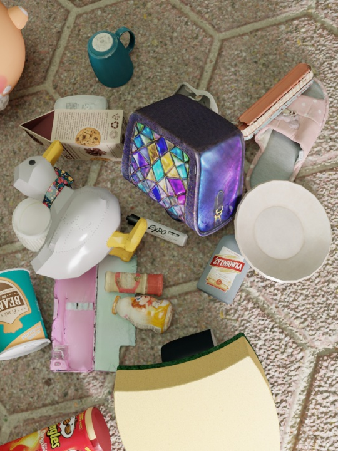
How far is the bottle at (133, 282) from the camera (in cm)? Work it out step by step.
Endpoints: (104, 282), (163, 285)
Physical size: about 10.9 cm
Size in pixels = sqrt((163 - 104)^2 + (285 - 282)^2) = 59 px
Focal length: about 570 px
Depth = focal length * physical size / size in pixels = 570 * 10.9 / 59 = 105.3 cm
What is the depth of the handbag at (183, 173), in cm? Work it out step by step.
Endpoints: (199, 102), (199, 235)
Physical size: about 24.0 cm
Size in pixels = 235 - 102 = 133 px
Depth = focal length * physical size / size in pixels = 570 * 24.0 / 133 = 102.9 cm
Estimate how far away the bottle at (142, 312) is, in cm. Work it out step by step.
Endpoints: (112, 304), (172, 318)
Physical size: about 11.1 cm
Size in pixels = sqrt((172 - 112)^2 + (318 - 304)^2) = 62 px
Depth = focal length * physical size / size in pixels = 570 * 11.1 / 62 = 102.0 cm
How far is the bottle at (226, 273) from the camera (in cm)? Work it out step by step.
Endpoints: (234, 236), (205, 293)
Physical size: about 11.7 cm
Size in pixels = sqrt((234 - 205)^2 + (293 - 236)^2) = 64 px
Depth = focal length * physical size / size in pixels = 570 * 11.7 / 64 = 104.2 cm
